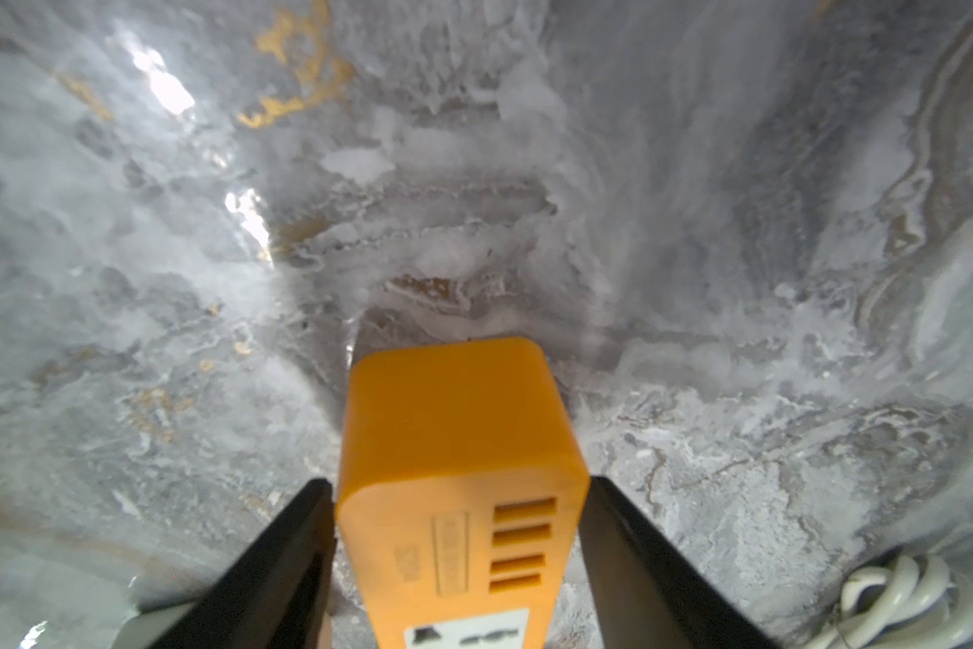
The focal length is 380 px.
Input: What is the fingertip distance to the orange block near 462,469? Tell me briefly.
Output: The separation between the fingertips and the orange block near 462,469 measures 0.03 m.
